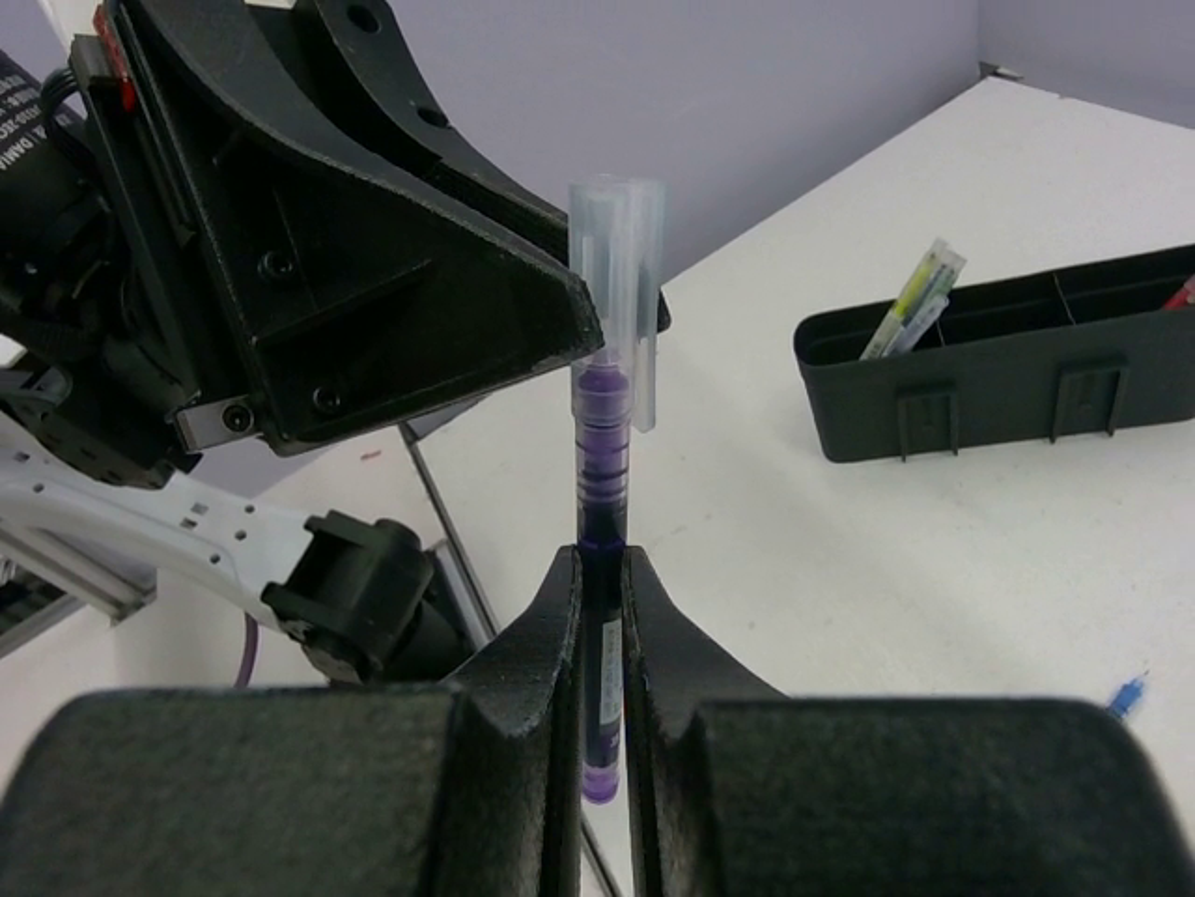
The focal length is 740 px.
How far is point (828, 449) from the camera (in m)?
0.517
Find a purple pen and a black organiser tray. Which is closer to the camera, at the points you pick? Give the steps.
Purple pen: at (617, 213), depth ~ 11.5 cm
Black organiser tray: at (1068, 350), depth ~ 41.7 cm
Compare the depths: 11.5 < 41.7
Closer: purple pen
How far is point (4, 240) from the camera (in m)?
0.205
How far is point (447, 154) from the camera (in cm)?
15.1
